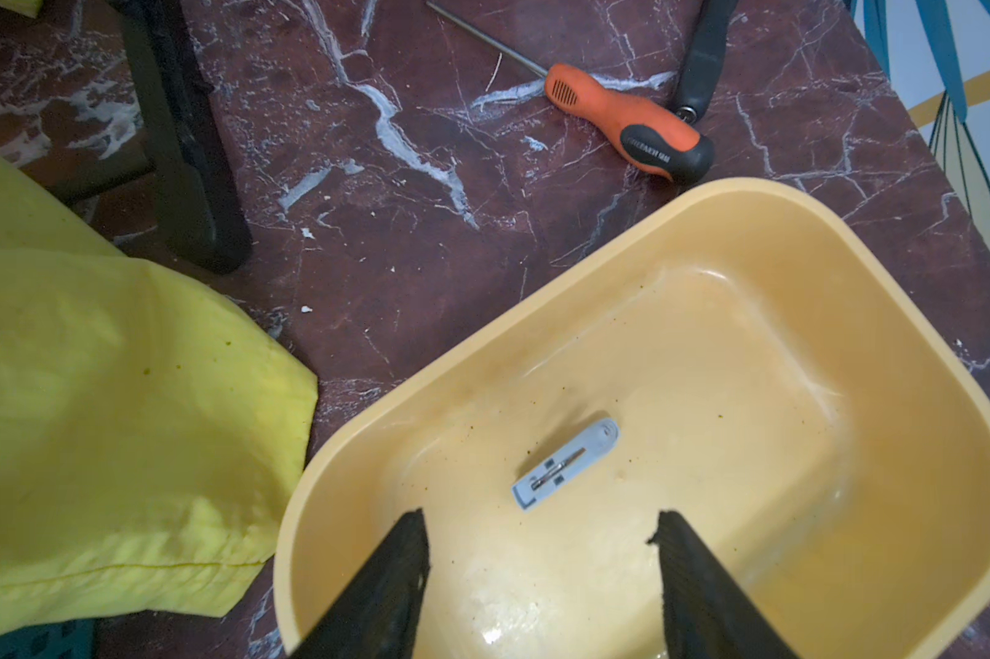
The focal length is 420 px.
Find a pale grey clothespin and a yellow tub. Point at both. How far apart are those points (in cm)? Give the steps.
Pale grey clothespin: at (565, 463), depth ~ 18.8 cm
Yellow tub: at (955, 420), depth ~ 15.8 cm
Gap in the image plane ~ 15.0 cm
Depth gap = 18.8 - 15.8 = 3.0 cm
Straight-line distance = sqrt(gap in the image plane**2 + depth gap**2) = sqrt(15.0**2 + 3.0**2) = 15.3 cm
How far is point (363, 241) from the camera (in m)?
0.23
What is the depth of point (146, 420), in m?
0.15
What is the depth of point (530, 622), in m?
0.19
